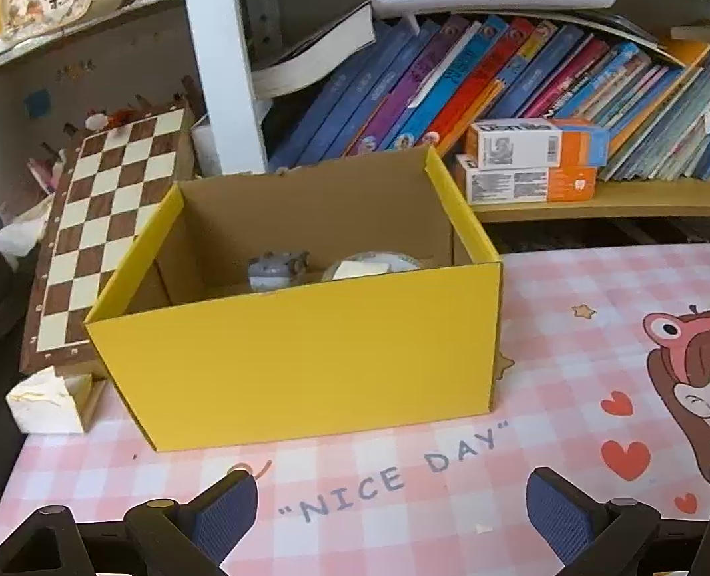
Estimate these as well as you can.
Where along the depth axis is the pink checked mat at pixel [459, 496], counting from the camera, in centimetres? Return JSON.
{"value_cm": 26.5}

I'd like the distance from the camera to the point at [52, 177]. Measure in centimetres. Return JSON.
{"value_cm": 58.2}

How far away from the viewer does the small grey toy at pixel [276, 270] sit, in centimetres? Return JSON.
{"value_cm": 40.8}

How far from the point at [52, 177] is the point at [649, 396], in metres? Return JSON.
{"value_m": 0.724}

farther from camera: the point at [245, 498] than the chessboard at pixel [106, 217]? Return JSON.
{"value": false}

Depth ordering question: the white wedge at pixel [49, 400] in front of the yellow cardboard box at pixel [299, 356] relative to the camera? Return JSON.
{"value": false}

